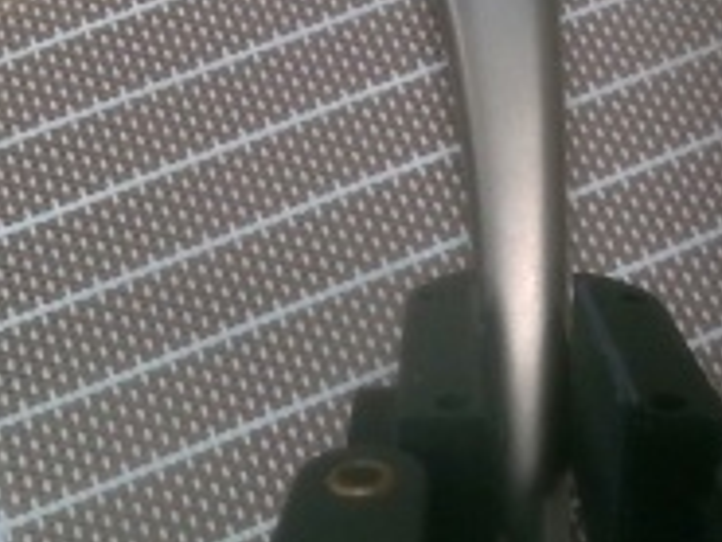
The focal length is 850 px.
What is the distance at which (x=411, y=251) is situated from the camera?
114 mm

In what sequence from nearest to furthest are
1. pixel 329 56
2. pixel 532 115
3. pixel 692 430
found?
1. pixel 692 430
2. pixel 532 115
3. pixel 329 56

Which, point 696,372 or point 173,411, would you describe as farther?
point 173,411

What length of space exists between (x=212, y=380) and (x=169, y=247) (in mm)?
19

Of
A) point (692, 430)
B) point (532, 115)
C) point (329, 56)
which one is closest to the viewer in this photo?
point (692, 430)

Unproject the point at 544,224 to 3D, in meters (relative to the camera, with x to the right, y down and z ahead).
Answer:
(0.021, -0.005, 0.097)

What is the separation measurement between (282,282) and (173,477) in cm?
2.9

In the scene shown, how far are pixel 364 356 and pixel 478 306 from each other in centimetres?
2.5

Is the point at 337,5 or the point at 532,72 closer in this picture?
the point at 532,72

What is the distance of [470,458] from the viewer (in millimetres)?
74

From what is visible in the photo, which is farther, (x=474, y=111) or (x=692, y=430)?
(x=474, y=111)

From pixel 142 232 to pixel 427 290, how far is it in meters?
0.042

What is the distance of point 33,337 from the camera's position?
0.117m

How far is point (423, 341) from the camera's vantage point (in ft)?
0.279

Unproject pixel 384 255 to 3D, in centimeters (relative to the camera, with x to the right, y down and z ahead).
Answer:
(0.4, -0.2, 11.6)

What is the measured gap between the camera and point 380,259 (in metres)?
0.116

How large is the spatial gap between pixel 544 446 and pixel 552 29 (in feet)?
0.171

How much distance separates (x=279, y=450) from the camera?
0.110 metres

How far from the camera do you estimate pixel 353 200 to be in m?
0.118

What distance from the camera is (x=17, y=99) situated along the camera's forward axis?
4.97 inches

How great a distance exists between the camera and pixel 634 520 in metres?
0.072

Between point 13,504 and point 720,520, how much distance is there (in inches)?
3.42

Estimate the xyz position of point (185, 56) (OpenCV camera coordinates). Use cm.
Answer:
(-2.5, -3.1, 12.6)
